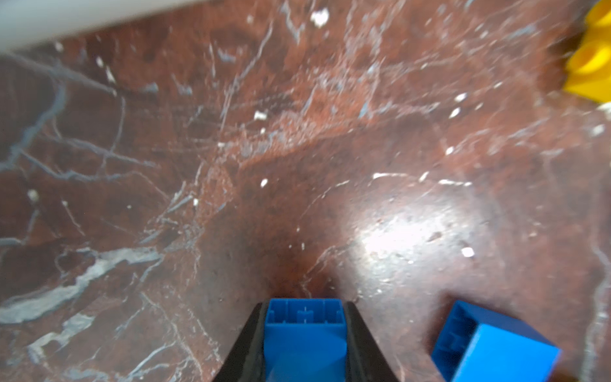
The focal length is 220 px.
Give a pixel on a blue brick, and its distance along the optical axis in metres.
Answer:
[304,329], 0.081 metres

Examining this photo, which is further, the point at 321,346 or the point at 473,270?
the point at 473,270

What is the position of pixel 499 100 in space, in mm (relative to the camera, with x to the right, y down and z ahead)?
(81, -35, 91)

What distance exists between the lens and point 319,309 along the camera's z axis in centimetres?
9.1

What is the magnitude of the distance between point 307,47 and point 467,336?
137 millimetres

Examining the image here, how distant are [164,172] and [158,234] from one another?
0.026 metres

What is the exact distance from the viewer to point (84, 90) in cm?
8.8

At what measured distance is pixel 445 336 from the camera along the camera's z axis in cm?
10.6

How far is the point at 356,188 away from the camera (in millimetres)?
96

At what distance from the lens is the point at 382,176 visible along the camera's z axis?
95mm

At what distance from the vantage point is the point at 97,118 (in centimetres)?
8.9

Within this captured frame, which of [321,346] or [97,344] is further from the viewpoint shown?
[97,344]

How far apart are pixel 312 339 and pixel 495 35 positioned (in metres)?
0.132

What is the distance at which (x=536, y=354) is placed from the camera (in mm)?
93

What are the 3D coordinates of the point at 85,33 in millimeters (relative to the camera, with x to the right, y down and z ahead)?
(-84, -57, 84)

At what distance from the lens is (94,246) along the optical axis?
9.8 centimetres

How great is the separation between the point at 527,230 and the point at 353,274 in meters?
0.082
